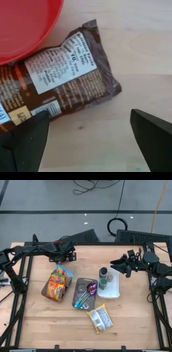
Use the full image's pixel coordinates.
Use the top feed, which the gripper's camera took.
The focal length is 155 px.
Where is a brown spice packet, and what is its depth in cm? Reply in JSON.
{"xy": [49, 78], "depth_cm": 12.6}
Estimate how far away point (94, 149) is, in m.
0.155
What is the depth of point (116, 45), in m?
0.158
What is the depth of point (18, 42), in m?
0.143
